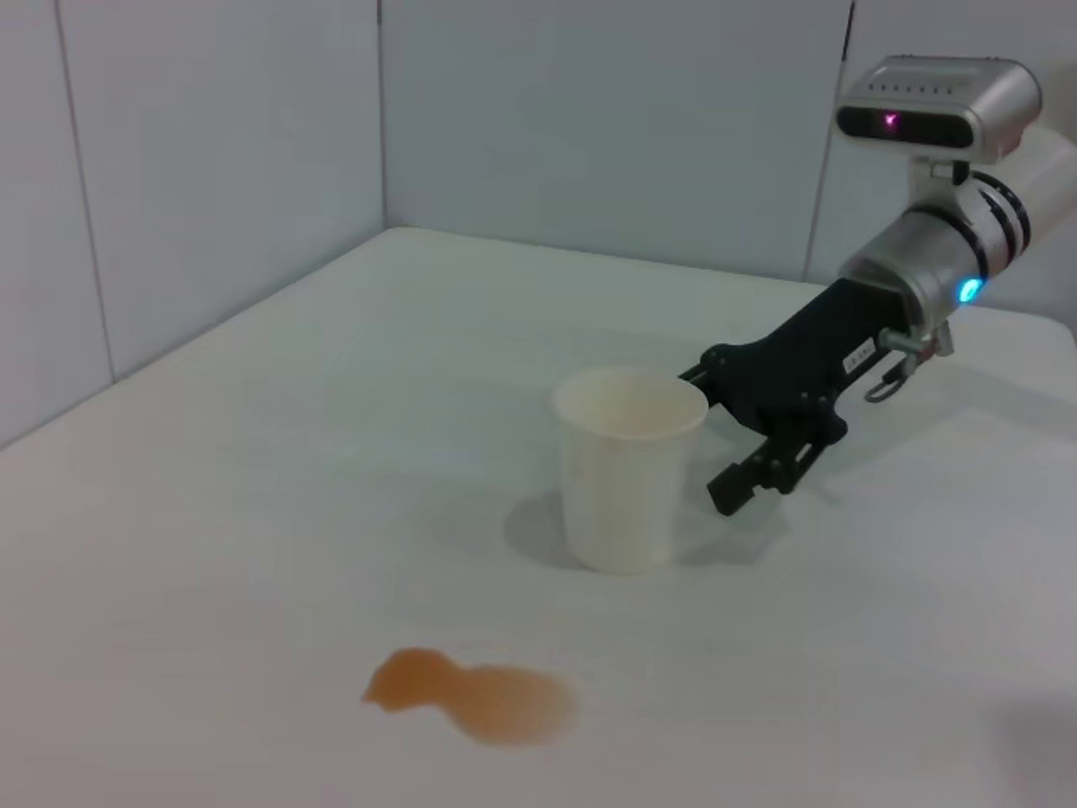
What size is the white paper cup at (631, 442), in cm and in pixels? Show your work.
Actual span ≈ 10.0 cm
Edges: (631, 367), (631, 573)
Apparent span = 573 − 367 = 206 px
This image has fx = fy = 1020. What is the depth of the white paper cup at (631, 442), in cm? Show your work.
Depth = focal length × actual span ÷ apparent span = 1020 × 10.0 ÷ 206 = 49.5 cm
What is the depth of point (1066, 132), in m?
0.778
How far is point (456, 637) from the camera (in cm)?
44.4
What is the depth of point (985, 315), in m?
0.845
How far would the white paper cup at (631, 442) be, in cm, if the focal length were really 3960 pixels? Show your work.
Depth = focal length × actual span ÷ apparent span = 3960 × 10.0 ÷ 206 = 192.2 cm
